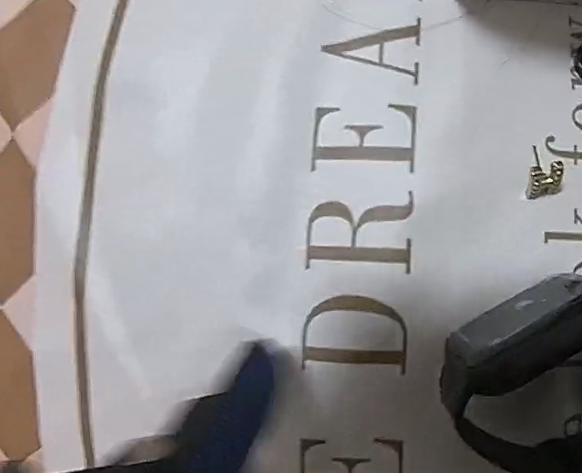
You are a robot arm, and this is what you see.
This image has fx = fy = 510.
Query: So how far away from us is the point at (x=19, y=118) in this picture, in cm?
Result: about 16.5 cm
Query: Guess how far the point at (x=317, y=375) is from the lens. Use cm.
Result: about 13.3 cm
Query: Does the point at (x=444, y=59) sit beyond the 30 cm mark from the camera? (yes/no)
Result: no
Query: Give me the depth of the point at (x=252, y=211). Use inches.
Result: about 5.5 in
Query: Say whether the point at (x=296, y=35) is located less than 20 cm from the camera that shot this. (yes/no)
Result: yes
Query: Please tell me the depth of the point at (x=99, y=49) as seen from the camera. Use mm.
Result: about 158 mm
